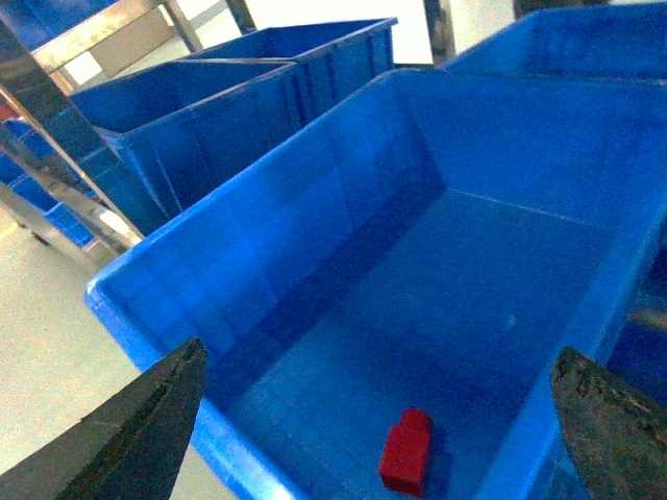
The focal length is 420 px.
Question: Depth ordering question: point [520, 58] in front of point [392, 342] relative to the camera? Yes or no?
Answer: no

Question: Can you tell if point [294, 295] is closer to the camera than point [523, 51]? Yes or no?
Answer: yes

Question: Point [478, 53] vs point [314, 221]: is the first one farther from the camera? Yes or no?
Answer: yes

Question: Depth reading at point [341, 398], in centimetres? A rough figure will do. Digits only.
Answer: 39

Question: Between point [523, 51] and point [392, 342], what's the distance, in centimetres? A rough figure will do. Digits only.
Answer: 60

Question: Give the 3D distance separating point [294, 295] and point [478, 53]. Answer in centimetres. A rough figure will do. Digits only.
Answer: 46

